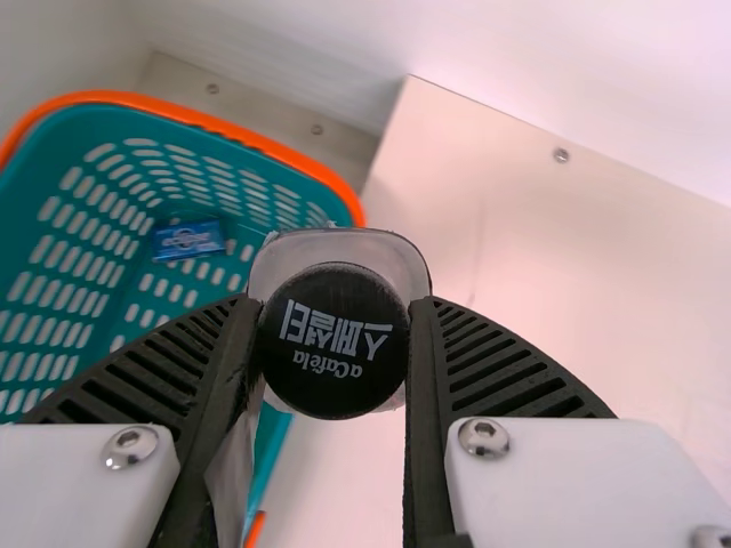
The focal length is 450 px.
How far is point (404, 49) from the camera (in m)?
0.401
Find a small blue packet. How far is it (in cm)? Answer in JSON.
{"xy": [197, 239], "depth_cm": 49.6}
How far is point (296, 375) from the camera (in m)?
0.111
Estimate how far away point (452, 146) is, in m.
0.425
